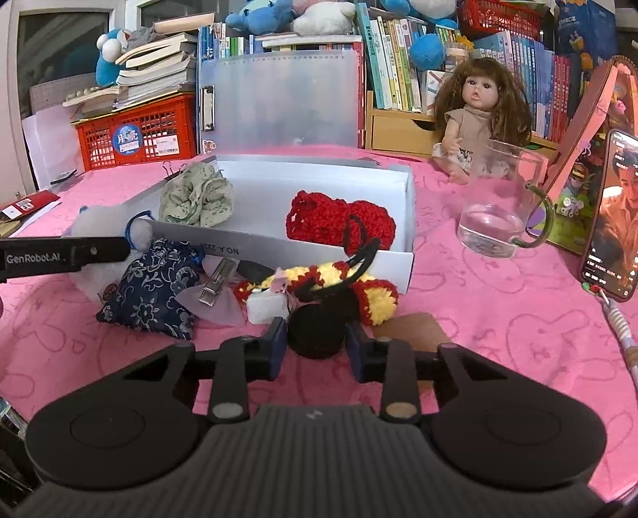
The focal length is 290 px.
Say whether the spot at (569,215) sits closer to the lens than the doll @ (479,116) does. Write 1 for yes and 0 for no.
1
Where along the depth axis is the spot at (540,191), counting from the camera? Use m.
Its depth is about 0.192 metres.
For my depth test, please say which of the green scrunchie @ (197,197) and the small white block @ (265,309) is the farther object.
The green scrunchie, by depth.
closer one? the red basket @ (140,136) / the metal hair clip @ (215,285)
I'd say the metal hair clip.
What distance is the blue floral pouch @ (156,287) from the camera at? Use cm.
Depth: 17.2 centimetres.
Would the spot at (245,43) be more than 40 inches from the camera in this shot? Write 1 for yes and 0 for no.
0
